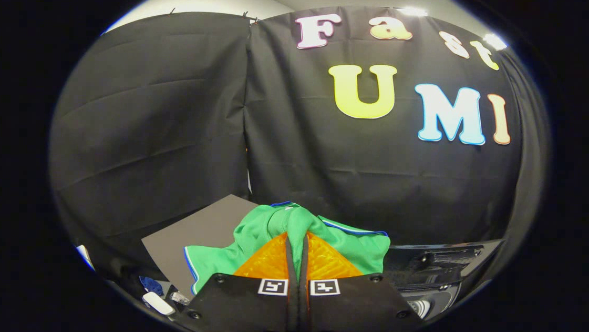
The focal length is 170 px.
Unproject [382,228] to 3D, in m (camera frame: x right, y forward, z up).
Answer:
(0.466, 0.781, -0.383)

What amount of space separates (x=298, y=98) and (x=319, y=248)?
0.852 metres

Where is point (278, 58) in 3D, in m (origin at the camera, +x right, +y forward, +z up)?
(-0.100, 0.787, 0.695)

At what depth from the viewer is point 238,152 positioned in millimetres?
923

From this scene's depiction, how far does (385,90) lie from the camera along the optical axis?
638 millimetres

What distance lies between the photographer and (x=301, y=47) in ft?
2.391

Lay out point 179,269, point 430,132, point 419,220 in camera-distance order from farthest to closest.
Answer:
point 419,220
point 430,132
point 179,269

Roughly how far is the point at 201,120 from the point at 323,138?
0.613 meters

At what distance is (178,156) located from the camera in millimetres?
671

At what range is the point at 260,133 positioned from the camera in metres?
0.931

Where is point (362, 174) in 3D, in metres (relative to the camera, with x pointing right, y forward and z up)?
(0.325, 0.782, -0.050)

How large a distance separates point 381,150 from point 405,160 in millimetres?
130

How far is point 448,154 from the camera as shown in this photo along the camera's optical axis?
0.535 m

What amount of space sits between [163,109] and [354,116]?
0.883 meters

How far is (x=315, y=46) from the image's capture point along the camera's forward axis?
0.700 meters

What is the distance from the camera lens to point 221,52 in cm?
67.2

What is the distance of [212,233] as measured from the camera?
1.064 feet

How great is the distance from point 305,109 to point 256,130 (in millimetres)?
303

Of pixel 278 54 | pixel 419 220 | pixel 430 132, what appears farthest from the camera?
pixel 278 54

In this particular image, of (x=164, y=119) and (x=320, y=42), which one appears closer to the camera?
(x=164, y=119)

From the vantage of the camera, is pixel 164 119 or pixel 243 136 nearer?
pixel 164 119

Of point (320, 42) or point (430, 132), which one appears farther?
point (320, 42)

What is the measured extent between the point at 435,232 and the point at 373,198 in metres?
0.453
